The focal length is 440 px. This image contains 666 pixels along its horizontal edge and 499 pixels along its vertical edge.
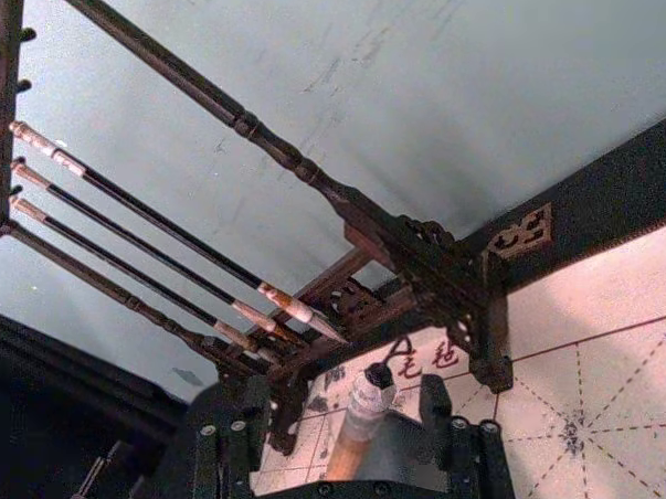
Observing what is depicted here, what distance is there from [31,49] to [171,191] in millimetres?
169

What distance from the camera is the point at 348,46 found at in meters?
0.299

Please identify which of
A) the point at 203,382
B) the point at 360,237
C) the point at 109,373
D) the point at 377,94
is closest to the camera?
the point at 360,237

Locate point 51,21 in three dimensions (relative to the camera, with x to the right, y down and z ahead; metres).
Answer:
(-0.228, -0.185, 0.346)

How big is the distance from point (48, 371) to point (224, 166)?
29.85 inches

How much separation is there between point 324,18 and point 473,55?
3.97 inches

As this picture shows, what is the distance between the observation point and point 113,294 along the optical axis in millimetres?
390

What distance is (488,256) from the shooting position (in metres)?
0.305

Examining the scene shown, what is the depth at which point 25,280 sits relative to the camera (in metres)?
0.737

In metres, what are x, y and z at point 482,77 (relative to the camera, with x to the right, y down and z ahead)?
(0.099, -0.114, 0.290)

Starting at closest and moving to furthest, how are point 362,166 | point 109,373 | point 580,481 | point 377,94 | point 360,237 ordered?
1. point 580,481
2. point 360,237
3. point 377,94
4. point 362,166
5. point 109,373

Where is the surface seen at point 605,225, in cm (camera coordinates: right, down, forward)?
(16.3, -1.4, 26.0)

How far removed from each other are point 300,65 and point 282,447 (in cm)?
34.2

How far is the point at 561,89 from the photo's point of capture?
0.926 ft

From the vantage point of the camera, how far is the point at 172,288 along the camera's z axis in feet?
2.010

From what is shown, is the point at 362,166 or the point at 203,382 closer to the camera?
the point at 362,166

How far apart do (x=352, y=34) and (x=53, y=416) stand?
3.133ft

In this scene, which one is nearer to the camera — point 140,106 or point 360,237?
point 360,237

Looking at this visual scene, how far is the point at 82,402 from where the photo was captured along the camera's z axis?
0.897 metres

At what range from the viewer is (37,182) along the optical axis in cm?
29.5

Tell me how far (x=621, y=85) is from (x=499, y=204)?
11.8 cm

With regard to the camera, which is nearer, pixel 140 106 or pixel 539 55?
pixel 539 55

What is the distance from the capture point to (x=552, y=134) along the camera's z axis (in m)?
0.305
